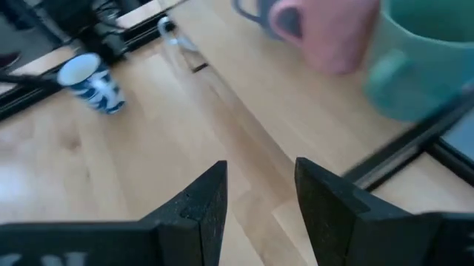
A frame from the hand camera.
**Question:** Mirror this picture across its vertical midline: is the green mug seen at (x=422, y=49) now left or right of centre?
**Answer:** Left.

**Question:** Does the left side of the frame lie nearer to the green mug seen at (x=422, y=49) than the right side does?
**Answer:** No.

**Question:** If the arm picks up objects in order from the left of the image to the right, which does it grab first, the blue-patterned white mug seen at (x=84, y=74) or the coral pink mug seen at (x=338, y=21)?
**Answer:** The blue-patterned white mug.

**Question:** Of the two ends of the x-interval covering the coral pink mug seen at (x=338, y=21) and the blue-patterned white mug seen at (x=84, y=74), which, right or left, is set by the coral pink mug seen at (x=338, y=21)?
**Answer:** Right.

